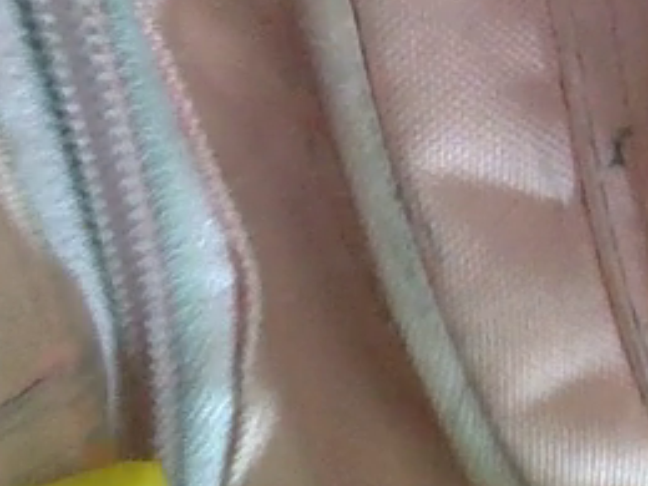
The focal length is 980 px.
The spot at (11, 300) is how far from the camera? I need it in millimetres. 89
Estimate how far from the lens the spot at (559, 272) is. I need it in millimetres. 104
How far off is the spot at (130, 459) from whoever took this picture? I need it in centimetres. 9.4
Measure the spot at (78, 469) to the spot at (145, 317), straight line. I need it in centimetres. 1.6
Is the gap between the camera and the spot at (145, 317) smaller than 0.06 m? no
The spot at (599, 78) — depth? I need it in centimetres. 10.4
